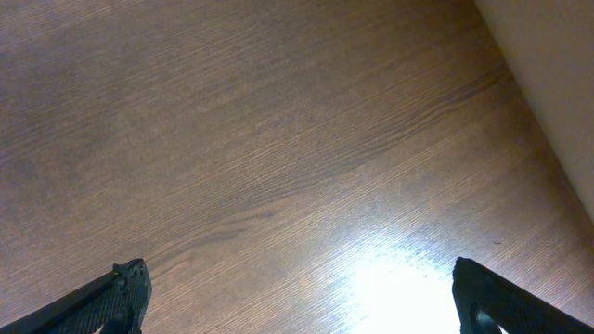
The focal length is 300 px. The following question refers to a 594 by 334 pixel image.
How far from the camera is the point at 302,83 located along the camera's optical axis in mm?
351

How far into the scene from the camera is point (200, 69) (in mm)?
331

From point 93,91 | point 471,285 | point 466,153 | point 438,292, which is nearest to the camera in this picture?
point 471,285

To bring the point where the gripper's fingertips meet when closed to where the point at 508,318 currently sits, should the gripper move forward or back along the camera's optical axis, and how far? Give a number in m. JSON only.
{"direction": "back", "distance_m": 0.027}

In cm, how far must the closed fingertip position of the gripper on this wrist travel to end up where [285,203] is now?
23.8

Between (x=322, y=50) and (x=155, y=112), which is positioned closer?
(x=155, y=112)

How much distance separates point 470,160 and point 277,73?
265 mm

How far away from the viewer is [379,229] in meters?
0.349

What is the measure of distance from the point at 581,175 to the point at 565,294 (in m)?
0.154

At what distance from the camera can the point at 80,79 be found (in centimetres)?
30.8

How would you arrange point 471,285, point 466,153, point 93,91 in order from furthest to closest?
point 466,153
point 93,91
point 471,285

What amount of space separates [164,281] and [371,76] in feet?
1.071

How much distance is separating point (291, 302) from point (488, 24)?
43.8 cm

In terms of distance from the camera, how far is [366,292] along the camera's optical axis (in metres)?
0.339

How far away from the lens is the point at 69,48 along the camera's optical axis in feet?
1.013

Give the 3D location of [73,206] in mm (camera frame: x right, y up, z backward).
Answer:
(-217, -40, -294)

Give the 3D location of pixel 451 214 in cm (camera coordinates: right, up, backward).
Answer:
(19.3, -6.0, -36.8)

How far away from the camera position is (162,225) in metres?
0.307

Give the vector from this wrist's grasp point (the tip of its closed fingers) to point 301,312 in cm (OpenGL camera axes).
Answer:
(0.8, -12.3, -22.9)

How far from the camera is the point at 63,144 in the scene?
0.979 feet

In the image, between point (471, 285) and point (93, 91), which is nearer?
point (471, 285)

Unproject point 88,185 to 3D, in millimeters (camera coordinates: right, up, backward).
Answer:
(-206, -19, -299)

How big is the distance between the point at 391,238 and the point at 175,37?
33.3cm

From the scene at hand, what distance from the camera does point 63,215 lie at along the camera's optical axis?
0.292 metres

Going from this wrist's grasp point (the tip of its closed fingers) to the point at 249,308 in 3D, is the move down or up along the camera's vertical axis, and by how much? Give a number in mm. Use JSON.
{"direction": "down", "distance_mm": 115}

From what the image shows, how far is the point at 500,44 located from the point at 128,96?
1.537ft

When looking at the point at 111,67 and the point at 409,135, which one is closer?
the point at 111,67
